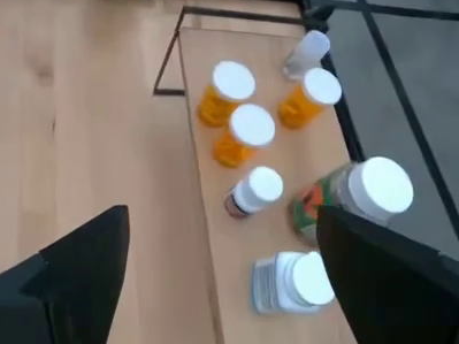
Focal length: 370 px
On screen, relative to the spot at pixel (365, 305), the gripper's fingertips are higher.
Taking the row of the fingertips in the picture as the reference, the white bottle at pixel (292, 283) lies below it.
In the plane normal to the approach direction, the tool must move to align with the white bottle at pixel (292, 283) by 3.0 in right and 5.6 in down.
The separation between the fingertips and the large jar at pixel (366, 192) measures 9.7 in.
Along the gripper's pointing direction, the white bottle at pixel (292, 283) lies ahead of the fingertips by 6.1 in.
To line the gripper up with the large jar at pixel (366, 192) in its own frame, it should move 5.5 in right and 2.9 in down.
